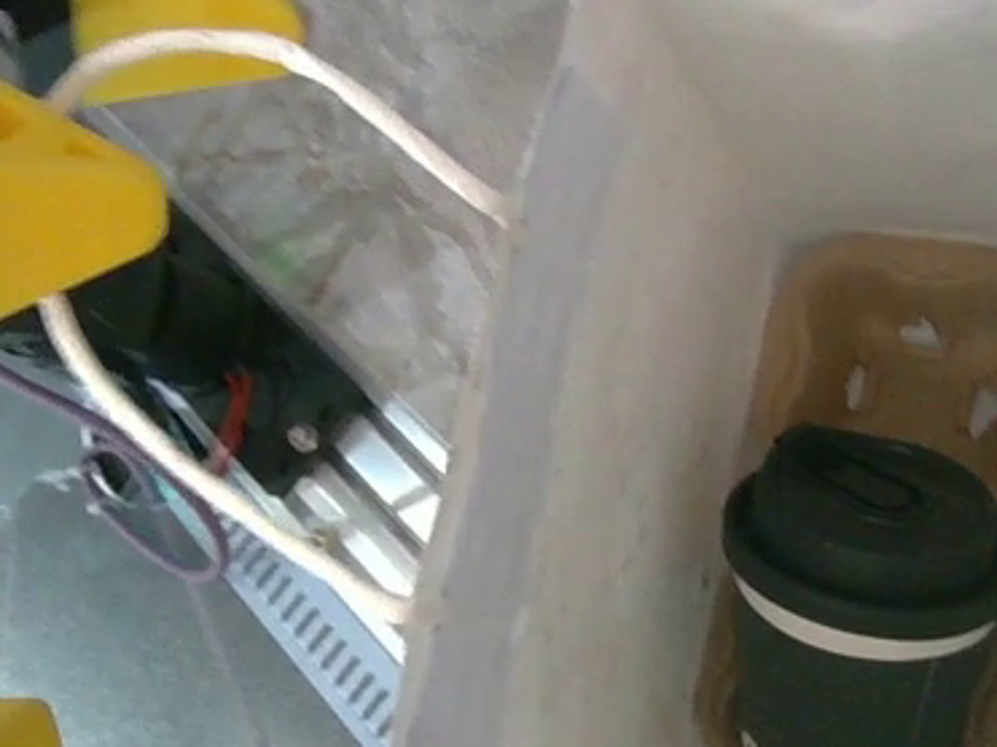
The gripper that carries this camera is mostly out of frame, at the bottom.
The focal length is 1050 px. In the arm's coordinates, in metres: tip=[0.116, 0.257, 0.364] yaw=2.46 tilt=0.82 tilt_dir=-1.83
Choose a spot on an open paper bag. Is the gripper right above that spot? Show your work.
Open paper bag: at (589, 509)
Spot straight below the gripper: (871, 675)
Offset right in the image: about -0.058 m
Offset up in the image: about 0.043 m
Image right, in the arm's axes = (cos(yaw), sin(yaw)) = (cos(2.46), sin(2.46)) = (-0.777, 0.630)
Image up, in the arm's axes = (-sin(yaw), cos(yaw)) = (-0.630, -0.777)
Move = offset right * image right + offset up * image up = -0.058 * (-0.777, 0.630) + 0.043 * (-0.630, -0.777) = (0.018, -0.070) m
Goal = tip + move = (0.116, 0.257) + (0.018, -0.070) = (0.134, 0.187) m
Distance to move = sqrt(0.018^2 + (-0.070)^2) = 0.072 m
Lined up (within 0.02 m)? 0.072 >= 0.02, so no
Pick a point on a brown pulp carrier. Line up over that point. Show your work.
Brown pulp carrier: at (923, 329)
Spot straight below the gripper: (871, 675)
Offset right in the image: about 0.020 m
Offset up in the image: about 0.128 m
Image right, in the arm's axes = (cos(yaw), sin(yaw)) = (cos(2.46), sin(2.46)) = (-0.777, 0.630)
Image up, in the arm's axes = (-sin(yaw), cos(yaw)) = (-0.630, -0.777)
Move = offset right * image right + offset up * image up = 0.020 * (-0.777, 0.630) + 0.128 * (-0.630, -0.777) = (-0.096, -0.087) m
Goal = tip + move = (0.116, 0.257) + (-0.096, -0.087) = (0.020, 0.170) m
Distance to move = sqrt((-0.096)^2 + (-0.087)^2) = 0.130 m
Lined up to begin with (within 0.02 m)? 0.130 >= 0.02, so no
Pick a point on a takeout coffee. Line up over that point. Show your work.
Takeout coffee: at (872, 640)
Spot straight below the gripper: (871, 675)
Offset right in the image: about 0.002 m
Offset up in the image: about 0.010 m
Image right, in the arm's axes = (cos(yaw), sin(yaw)) = (cos(2.46), sin(2.46)) = (-0.777, 0.630)
Image up, in the arm's axes = (-sin(yaw), cos(yaw)) = (-0.630, -0.777)
Move = offset right * image right + offset up * image up = 0.002 * (-0.777, 0.630) + 0.010 * (-0.630, -0.777) = (-0.008, -0.007) m
Goal = tip + move = (0.116, 0.257) + (-0.008, -0.007) = (0.108, 0.250) m
Distance to move = sqrt((-0.008)^2 + (-0.007)^2) = 0.011 m
Lined up to begin with (within 0.02 m)? 0.011 < 0.02, so yes
